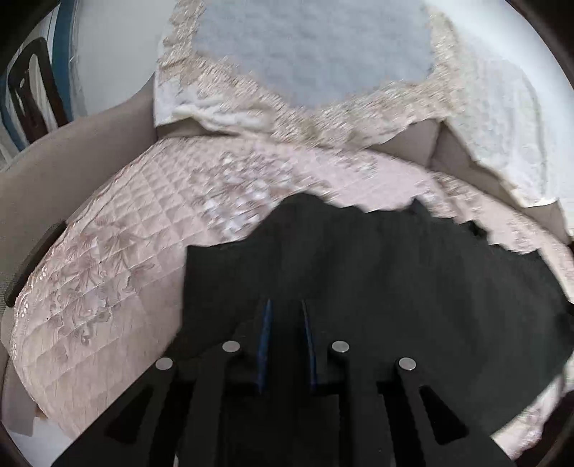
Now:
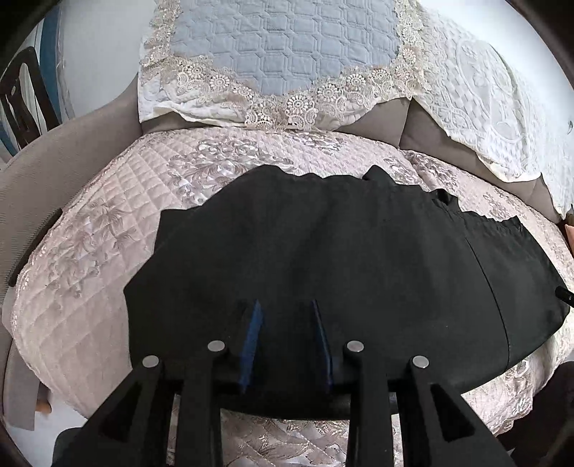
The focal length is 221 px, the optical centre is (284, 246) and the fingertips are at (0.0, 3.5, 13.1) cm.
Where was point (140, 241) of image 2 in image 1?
[161, 281]
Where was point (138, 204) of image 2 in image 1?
[155, 229]
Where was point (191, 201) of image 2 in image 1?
[221, 231]
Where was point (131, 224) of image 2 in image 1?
[148, 255]
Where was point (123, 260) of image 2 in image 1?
[141, 304]
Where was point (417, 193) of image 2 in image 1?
[450, 225]
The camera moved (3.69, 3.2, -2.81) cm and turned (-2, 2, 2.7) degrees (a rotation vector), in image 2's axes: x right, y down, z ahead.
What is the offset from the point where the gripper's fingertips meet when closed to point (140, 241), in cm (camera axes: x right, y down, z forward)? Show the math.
In image 1: (161, 281)
Lens distortion: too large to triangulate
Estimated depth ≈ 18.4 cm
Right of the camera ≈ -14.0 cm
Down from the camera ≈ -0.4 cm
Offset = (right, down, depth) − fingertips = (-14.0, -0.4, 18.4) − (0.0, 3.5, 13.1) = (-14.0, -3.9, 5.3) cm
Would closing now pinch that exact spot? no
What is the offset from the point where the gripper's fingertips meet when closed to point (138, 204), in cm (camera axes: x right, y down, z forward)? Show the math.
In image 1: (155, 229)
Lens distortion: too large to triangulate
Estimated depth ≈ 22.1 cm
Right of the camera ≈ -17.5 cm
Down from the camera ≈ -5.0 cm
Offset = (right, down, depth) − fingertips = (-17.5, -5.0, 22.1) − (0.0, 3.5, 13.1) = (-17.5, -8.5, 9.0) cm
Would closing now pinch that exact spot? no
